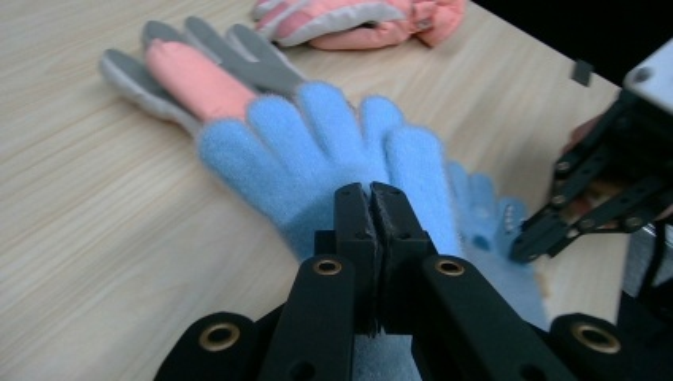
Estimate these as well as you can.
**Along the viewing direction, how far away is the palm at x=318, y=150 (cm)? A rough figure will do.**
Maybe 14 centimetres.

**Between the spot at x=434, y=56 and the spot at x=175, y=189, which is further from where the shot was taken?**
The spot at x=434, y=56 is more distant.

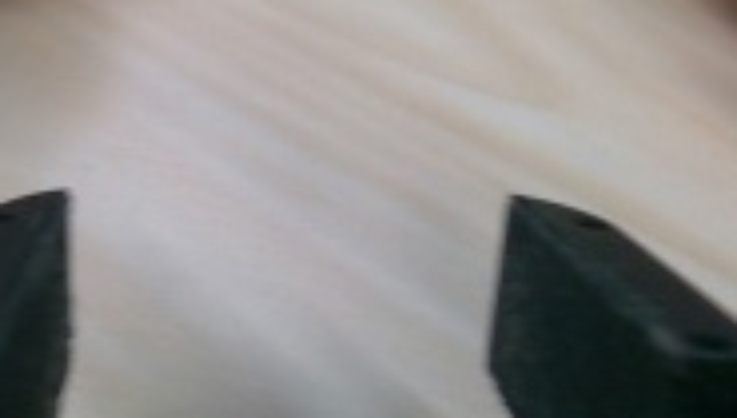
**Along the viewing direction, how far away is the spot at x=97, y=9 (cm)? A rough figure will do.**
Maybe 16 centimetres.

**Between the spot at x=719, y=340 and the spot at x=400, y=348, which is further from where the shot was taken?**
The spot at x=400, y=348 is more distant.

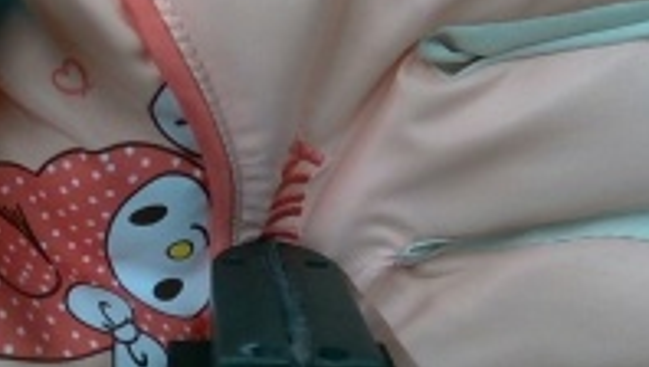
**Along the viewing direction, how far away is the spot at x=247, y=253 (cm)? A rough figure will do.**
Maybe 11 centimetres.

